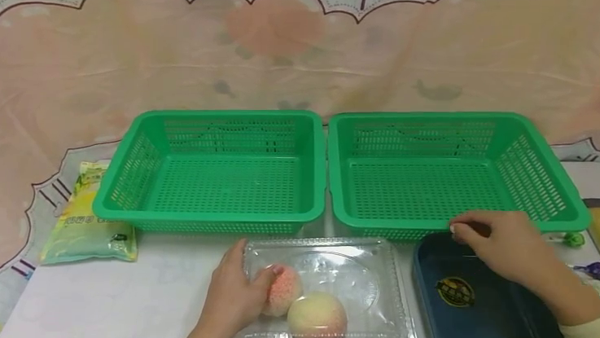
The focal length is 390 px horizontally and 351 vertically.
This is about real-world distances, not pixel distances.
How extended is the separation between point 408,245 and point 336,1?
0.39 metres

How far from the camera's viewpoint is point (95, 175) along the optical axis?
70.6cm

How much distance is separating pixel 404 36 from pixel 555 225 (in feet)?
1.20

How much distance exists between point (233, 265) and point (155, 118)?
0.38 metres

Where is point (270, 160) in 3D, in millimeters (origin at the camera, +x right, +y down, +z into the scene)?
(-59, -18, 763)

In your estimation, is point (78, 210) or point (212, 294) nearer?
point (212, 294)

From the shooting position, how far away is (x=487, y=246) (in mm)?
455

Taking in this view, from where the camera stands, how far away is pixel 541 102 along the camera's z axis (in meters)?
0.67

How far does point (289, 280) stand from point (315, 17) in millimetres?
404

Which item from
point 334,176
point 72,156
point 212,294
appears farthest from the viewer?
point 72,156

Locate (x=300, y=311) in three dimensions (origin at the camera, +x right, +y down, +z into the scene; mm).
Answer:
(0, 198, 494)

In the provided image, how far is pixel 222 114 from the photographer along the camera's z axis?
72.1 centimetres

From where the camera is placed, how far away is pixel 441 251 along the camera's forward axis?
63.4 centimetres

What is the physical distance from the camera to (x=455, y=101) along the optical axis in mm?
684

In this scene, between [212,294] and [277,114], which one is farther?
[277,114]

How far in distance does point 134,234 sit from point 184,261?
0.332 feet

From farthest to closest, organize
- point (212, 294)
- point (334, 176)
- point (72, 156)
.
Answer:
point (72, 156) > point (334, 176) > point (212, 294)

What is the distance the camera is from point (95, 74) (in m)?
0.61

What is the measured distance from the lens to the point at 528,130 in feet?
2.19

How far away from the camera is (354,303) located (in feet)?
1.85

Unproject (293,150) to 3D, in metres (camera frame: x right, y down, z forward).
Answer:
(-0.014, -0.040, 0.773)

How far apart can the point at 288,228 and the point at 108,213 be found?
10.77 inches
